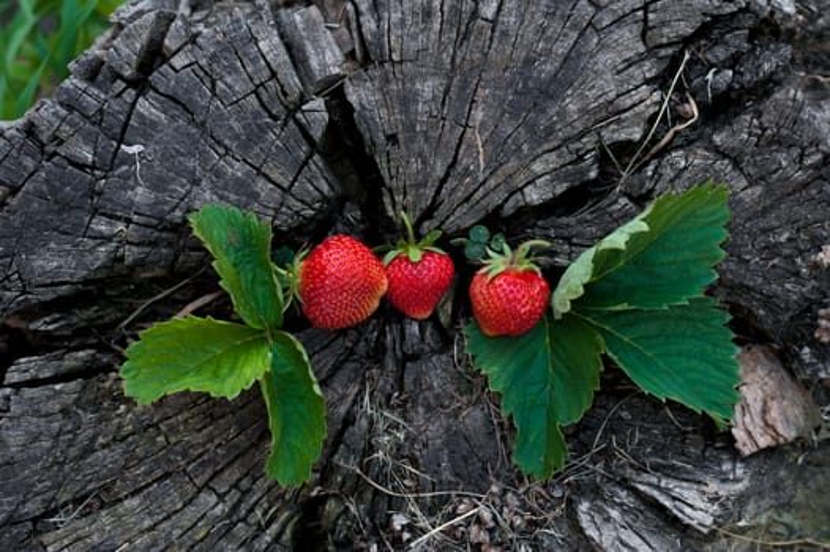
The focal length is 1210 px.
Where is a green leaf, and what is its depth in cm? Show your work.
Location: (652, 256)
Edges: (554, 311), (728, 212)
Size in pixels = √((728 − 554)² + (311 − 212)²) = 200 px
True size ≈ 7.7 cm
Depth = focal length × true size ÷ size in pixels = 1210 × 7.7 ÷ 200 = 46.6 cm
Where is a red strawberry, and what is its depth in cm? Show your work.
Location: (417, 275)
Edges: (404, 213), (417, 319)
Size in pixels = √((417 − 404)² + (319 − 213)²) = 107 px
True size ≈ 4.2 cm
Depth = focal length × true size ÷ size in pixels = 1210 × 4.2 ÷ 107 = 47.5 cm
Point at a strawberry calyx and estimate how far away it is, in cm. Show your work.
Location: (513, 259)
Edges: (478, 270), (549, 246)
Size in pixels = √((549 − 478)² + (270 − 246)²) = 75 px
True size ≈ 3.0 cm
Depth = focal length × true size ÷ size in pixels = 1210 × 3.0 ÷ 75 = 48.4 cm
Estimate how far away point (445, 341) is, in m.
0.506
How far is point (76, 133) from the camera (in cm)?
45.9
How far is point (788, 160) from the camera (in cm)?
48.0
